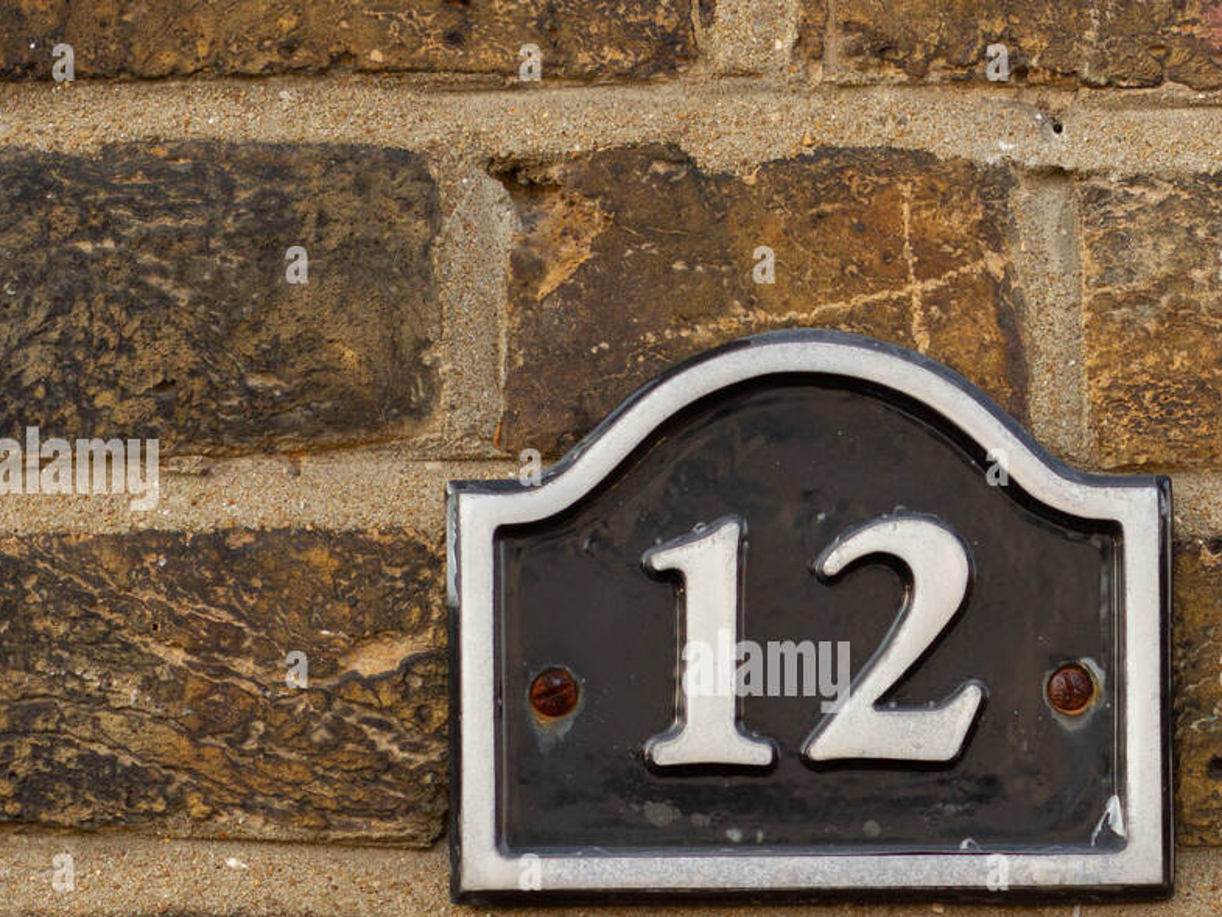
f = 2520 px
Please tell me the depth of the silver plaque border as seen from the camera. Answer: 485 mm
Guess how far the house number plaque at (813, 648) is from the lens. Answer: 489 mm
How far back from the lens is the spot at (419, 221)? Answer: 500 mm
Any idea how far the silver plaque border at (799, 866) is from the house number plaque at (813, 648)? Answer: 42 mm
